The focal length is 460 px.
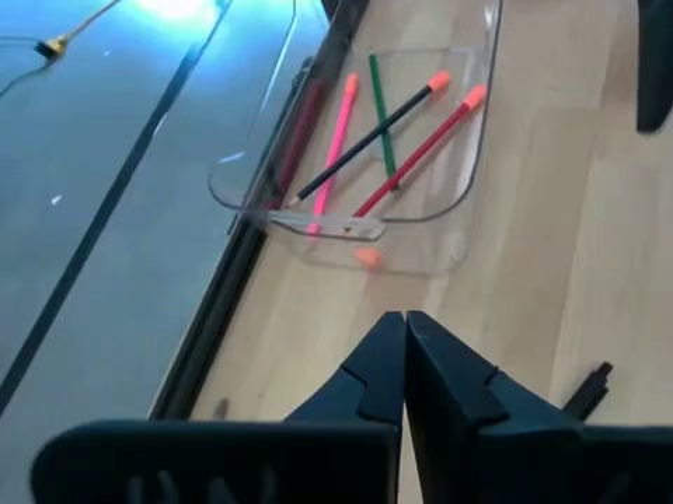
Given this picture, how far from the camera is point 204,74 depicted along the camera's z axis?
6.386 ft

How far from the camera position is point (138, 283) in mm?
1542

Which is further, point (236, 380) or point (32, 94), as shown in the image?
point (32, 94)

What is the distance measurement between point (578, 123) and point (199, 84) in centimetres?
184.9

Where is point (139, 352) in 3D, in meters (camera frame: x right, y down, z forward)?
(-0.597, 0.306, 1.410)

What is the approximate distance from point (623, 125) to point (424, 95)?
0.533ft

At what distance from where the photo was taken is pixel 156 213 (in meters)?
1.667

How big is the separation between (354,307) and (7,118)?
101.69 inches

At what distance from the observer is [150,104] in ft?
6.475

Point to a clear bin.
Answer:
(457, 184)

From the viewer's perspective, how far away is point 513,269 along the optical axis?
320 millimetres

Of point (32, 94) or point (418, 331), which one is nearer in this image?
point (418, 331)

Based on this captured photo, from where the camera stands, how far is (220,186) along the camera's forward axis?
411mm

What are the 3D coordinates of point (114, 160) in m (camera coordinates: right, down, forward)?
(-0.893, -0.370, 1.880)

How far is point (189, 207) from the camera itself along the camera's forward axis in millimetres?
1628

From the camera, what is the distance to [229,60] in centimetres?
193.8

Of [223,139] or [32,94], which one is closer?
[223,139]

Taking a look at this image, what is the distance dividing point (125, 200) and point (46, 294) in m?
0.426
